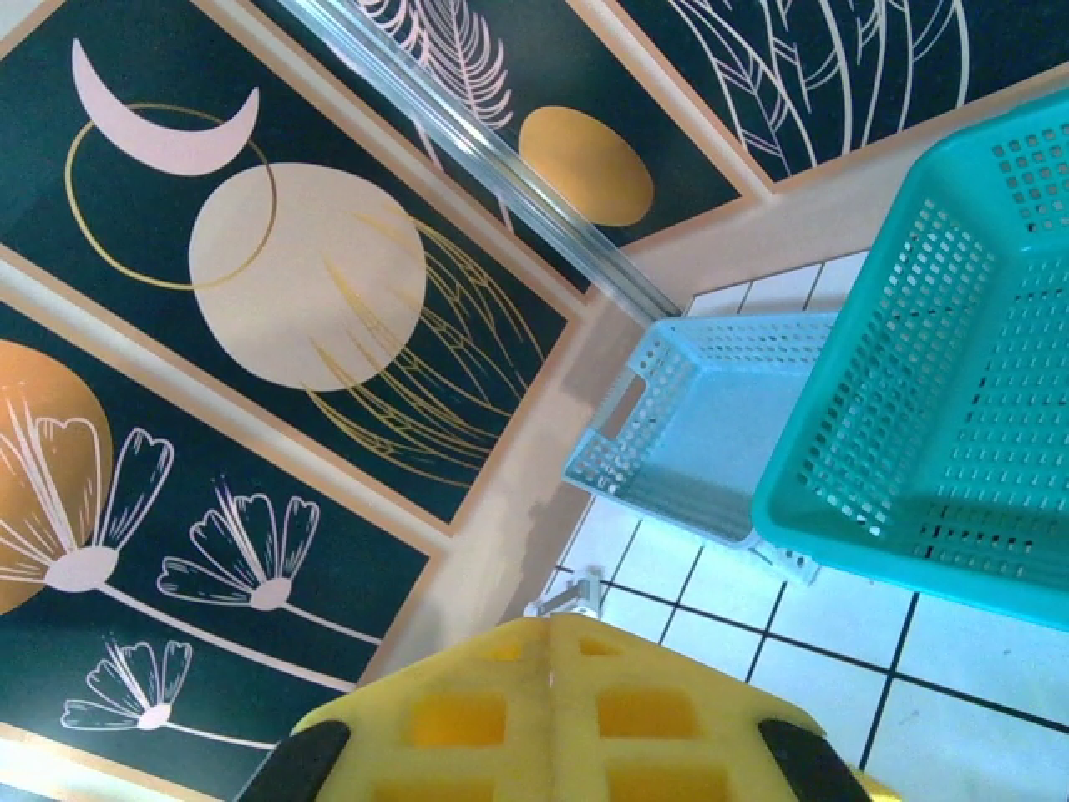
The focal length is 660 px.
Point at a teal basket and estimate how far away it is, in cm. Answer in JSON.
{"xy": [919, 468], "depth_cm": 46.3}
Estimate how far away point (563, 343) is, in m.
0.87
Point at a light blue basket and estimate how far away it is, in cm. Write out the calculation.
Pixel: (677, 443)
Edge pixels: (657, 517), (726, 318)
Size in the image = √((726 − 657)² + (517 − 318)²) = 211 px
True size ≈ 21.0 cm
Depth = focal length × true size / size in the image = 660 × 21.0 / 211 = 65.7 cm
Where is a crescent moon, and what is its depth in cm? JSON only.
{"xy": [172, 151], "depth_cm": 65.8}
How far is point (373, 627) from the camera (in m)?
0.74
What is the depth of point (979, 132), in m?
0.47
